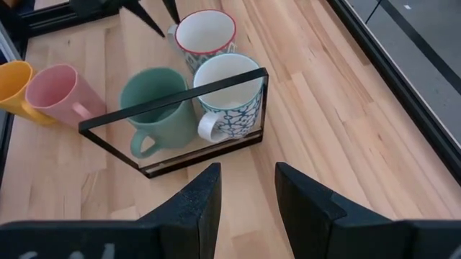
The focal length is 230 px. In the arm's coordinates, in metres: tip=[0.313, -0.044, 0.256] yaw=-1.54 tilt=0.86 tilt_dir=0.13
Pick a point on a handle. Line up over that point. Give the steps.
Handle: at (215, 137)
Spot straight below the gripper: (256, 229)
Error right in the image ≈ -0.045 m
Error up in the image ≈ 0.096 m
Image right, in the arm's axes = (cos(yaw), sin(yaw)) = (cos(-1.54), sin(-1.54)) = (0.031, -1.000)
Image up, in the arm's axes = (-sin(yaw), cos(yaw)) = (1.000, 0.031)
Move = error right · image right + error up · image up = -0.045 · (0.031, -1.000) + 0.096 · (1.000, 0.031) = (0.095, 0.048) m
Target = tip + move = (0.313, -0.044) + (0.095, 0.048) = (0.408, 0.004) m
Length of the move = √(0.095² + 0.048²) = 0.106 m
Lined up before moving (within 0.02 m)? 0.106 ≥ 0.02, so no
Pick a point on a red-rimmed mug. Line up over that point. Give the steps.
Red-rimmed mug: at (202, 37)
Spot straight below the gripper: (256, 229)
Error right in the image ≈ -0.067 m
Error up in the image ≈ 0.261 m
Image right, in the arm's axes = (cos(yaw), sin(yaw)) = (cos(-1.54), sin(-1.54)) = (0.031, -1.000)
Image up, in the arm's axes = (-sin(yaw), cos(yaw)) = (1.000, 0.031)
Move = error right · image right + error up · image up = -0.067 · (0.031, -1.000) + 0.261 · (1.000, 0.031) = (0.259, 0.075) m
Target = tip + move = (0.313, -0.044) + (0.259, 0.075) = (0.572, 0.031) m
Length of the move = √(0.259² + 0.075²) = 0.270 m
Lined up before moving (within 0.02 m)? 0.270 ≥ 0.02, so no
